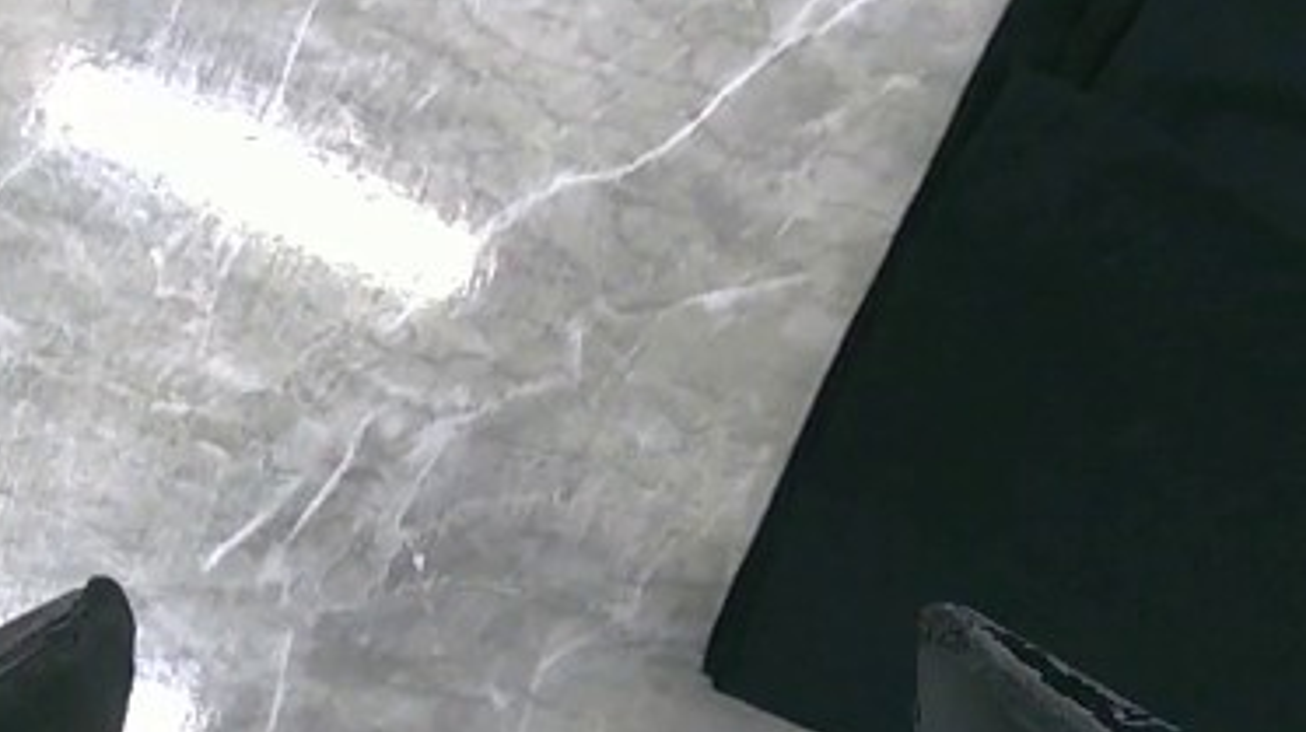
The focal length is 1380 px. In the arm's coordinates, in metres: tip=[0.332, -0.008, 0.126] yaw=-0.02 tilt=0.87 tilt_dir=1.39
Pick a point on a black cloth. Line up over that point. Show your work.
Black cloth: at (1265, 373)
Spot straight below the gripper: (437, 545)
Error right in the image ≈ 0.170 m
Error up in the image ≈ 0.035 m
Image right, in the arm's axes = (cos(yaw), sin(yaw)) = (cos(-0.02), sin(-0.02)) = (1.000, -0.020)
Image up, in the arm's axes = (-sin(yaw), cos(yaw)) = (0.020, 1.000)
Move = error right * image right + error up * image up = 0.170 * (1.000, -0.020) + 0.035 * (0.020, 1.000) = (0.171, 0.032) m
Goal = tip + move = (0.332, -0.008) + (0.171, 0.032) = (0.503, 0.024) m
Distance to move = sqrt(0.171^2 + 0.032^2) = 0.174 m
Lined up before the move (within 0.02 m)? 0.174 >= 0.02, so no
